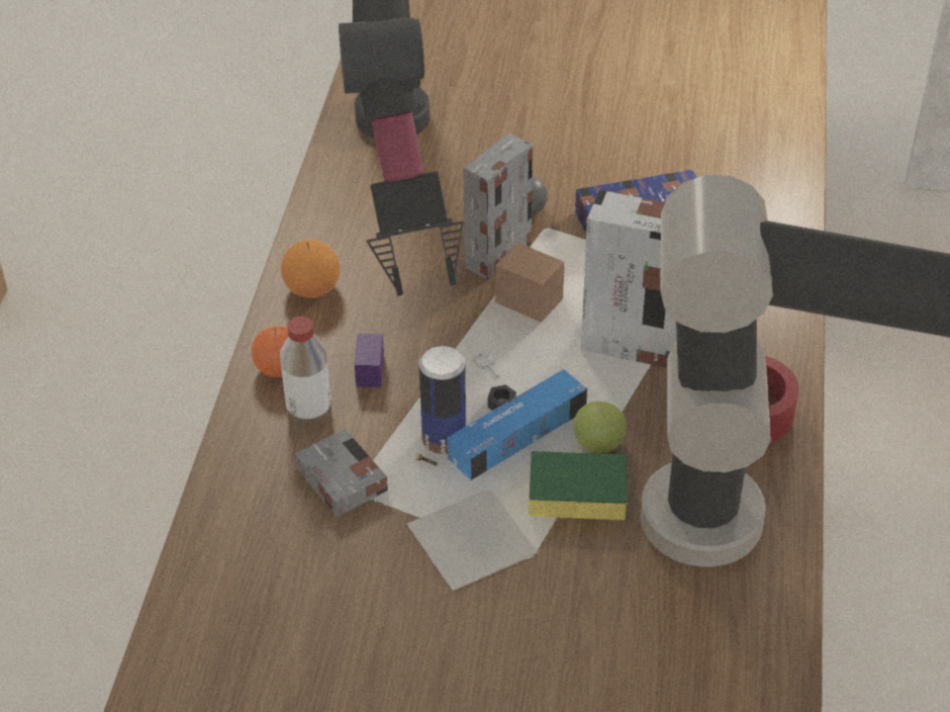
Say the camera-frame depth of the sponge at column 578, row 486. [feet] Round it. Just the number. 6
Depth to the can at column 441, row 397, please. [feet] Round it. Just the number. 6
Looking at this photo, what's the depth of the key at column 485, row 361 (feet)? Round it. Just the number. 7
